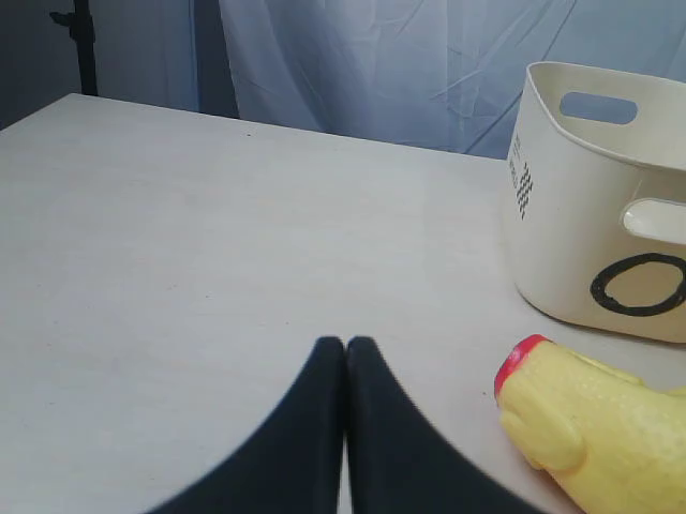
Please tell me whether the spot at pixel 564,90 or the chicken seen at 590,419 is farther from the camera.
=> The spot at pixel 564,90
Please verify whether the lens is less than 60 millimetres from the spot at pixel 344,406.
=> No
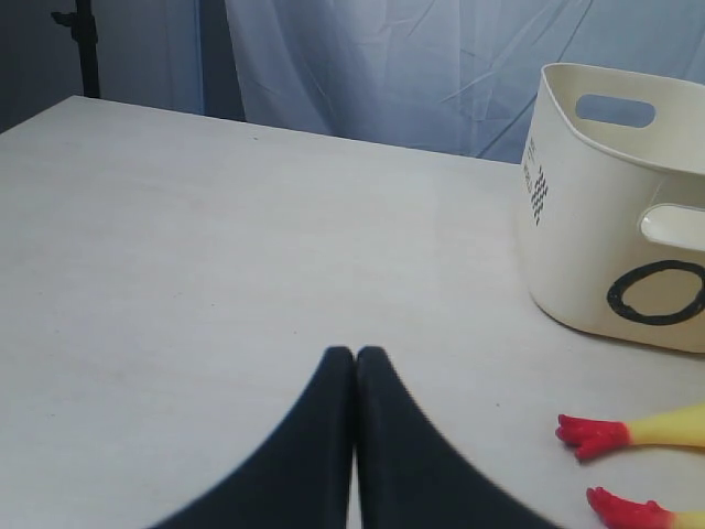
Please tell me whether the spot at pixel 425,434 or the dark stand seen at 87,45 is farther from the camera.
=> The dark stand seen at 87,45
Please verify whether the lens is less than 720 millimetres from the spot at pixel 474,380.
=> Yes
